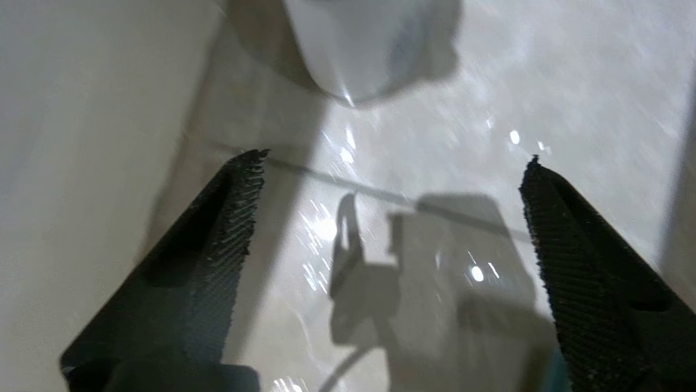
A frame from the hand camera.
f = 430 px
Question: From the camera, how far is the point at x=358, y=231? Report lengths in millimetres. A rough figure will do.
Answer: Its depth is about 260 millimetres.

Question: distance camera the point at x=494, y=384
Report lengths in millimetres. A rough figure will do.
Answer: It's about 245 millimetres away.

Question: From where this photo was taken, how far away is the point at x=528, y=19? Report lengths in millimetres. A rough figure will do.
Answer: Approximately 261 millimetres.

